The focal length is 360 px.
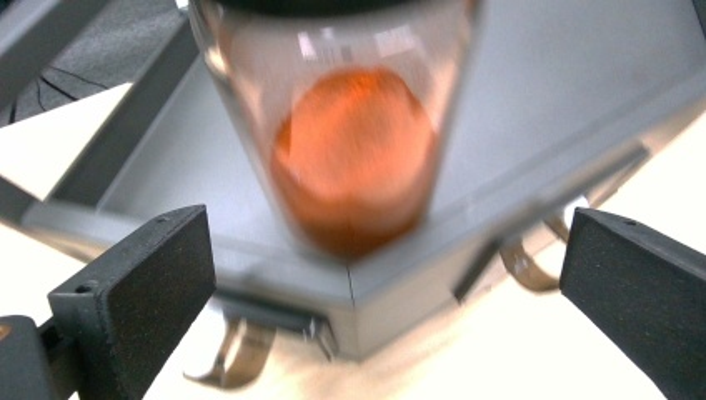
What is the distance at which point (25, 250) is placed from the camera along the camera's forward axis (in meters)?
0.303

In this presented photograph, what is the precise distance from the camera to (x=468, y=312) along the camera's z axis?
0.259m

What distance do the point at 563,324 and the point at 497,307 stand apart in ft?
0.151

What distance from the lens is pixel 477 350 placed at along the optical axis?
0.246 m

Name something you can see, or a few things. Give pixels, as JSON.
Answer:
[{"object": "grey tray", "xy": [541, 125]}]

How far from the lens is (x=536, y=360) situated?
24.2 cm

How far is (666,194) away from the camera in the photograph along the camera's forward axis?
0.300 metres

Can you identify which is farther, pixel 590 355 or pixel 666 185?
pixel 666 185

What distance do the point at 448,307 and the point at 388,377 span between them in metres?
0.064

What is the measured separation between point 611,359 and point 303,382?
20.8cm

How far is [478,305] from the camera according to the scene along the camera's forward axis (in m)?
0.262

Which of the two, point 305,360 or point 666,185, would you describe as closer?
point 305,360

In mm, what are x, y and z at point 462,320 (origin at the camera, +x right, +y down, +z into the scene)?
(77, 86, 257)

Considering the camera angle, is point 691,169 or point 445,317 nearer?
point 445,317

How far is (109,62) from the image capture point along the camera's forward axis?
1.640 metres

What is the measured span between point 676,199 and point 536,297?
6.10 inches

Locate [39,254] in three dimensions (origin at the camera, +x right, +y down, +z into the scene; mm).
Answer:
(-265, 45, 302)

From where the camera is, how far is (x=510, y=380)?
0.776ft
